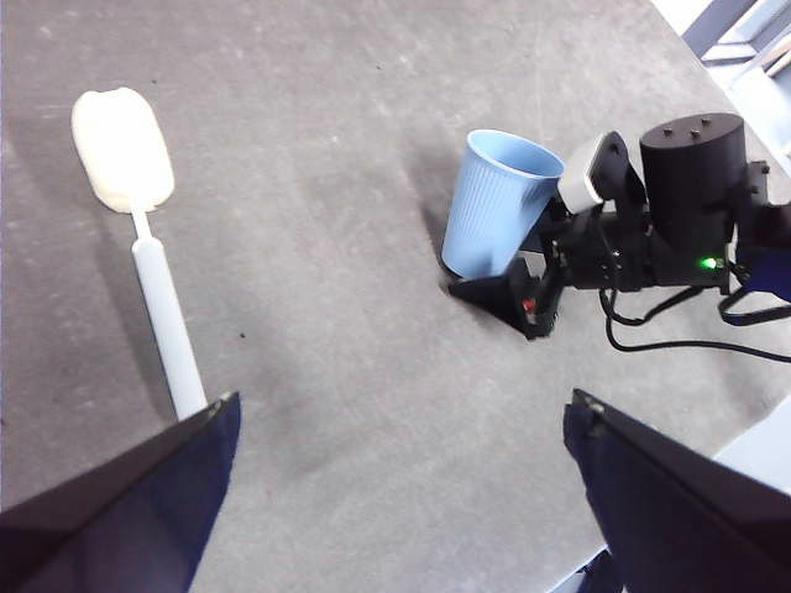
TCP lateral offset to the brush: Left: 6.3 in
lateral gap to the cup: Right: 2.7 in
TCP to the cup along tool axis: 12.7 in
